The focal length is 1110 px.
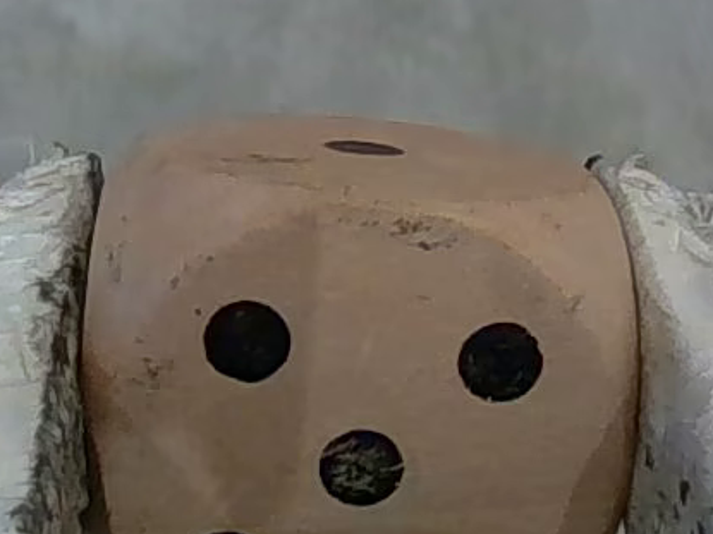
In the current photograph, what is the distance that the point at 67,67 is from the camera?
3.109 ft

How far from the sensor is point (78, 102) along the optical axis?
92.5 cm

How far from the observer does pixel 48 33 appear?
96.7cm

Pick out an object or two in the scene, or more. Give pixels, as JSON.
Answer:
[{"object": "large beige die", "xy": [356, 409]}]

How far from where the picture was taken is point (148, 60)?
0.95m

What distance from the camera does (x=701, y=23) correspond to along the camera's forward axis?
99.1 cm

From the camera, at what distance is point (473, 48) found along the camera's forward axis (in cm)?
96.7

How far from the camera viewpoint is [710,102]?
0.94m
